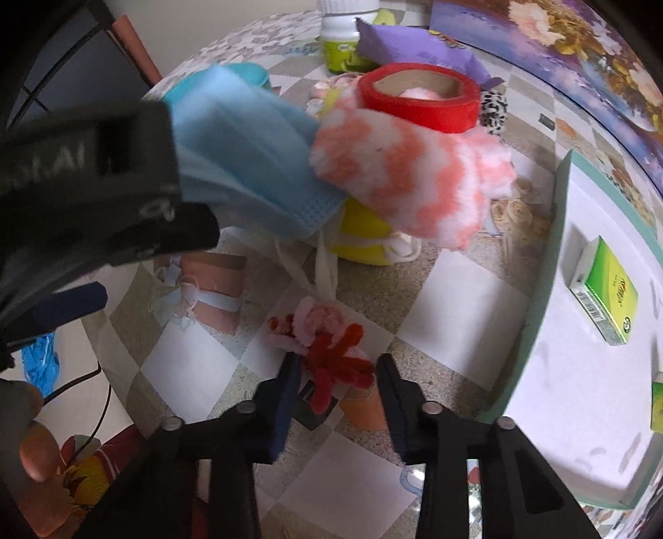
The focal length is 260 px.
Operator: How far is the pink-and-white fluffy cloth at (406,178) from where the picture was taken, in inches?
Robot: 2.6 inches.
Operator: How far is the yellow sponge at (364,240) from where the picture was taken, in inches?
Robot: 4.3 inches.
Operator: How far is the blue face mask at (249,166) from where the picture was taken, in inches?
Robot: 3.0 inches.
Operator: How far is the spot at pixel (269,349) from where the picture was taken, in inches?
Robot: 5.5 inches.
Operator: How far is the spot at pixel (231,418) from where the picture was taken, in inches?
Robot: 2.7 inches.
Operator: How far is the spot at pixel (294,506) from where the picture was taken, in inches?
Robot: 4.4 inches.
